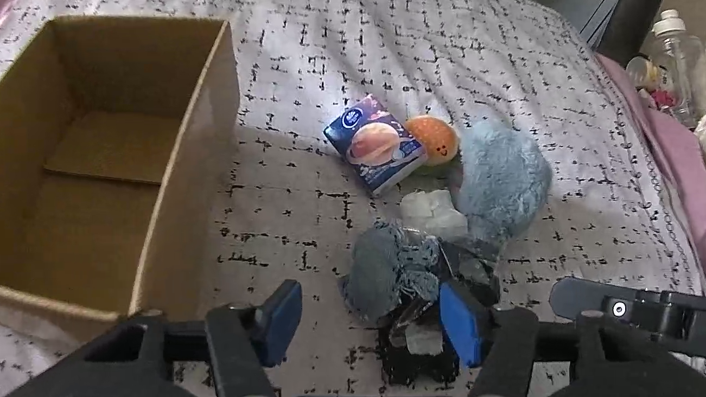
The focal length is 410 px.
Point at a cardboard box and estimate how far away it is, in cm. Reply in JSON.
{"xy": [183, 177], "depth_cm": 17.6}
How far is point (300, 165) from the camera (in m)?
0.299
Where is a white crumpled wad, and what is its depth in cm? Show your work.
Location: (433, 210)
Edges: (401, 219), (461, 214)
Size in pixels = √((461 - 401)² + (219 - 214)²) = 60 px
Physical size ≈ 4.2 cm
Distance = focal length × physical size / size in pixels = 410 × 4.2 / 60 = 28.7 cm
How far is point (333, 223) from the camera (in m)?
0.280
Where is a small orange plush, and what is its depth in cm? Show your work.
Location: (436, 142)
Edges: (422, 114), (448, 162)
Size in pixels = √((448 - 422)² + (162 - 114)²) = 55 px
Physical size ≈ 4.6 cm
Distance = focal length × physical size / size in pixels = 410 × 4.6 / 55 = 34.3 cm
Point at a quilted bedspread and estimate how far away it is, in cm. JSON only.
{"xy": [433, 47], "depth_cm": 44.2}
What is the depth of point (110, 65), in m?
0.242
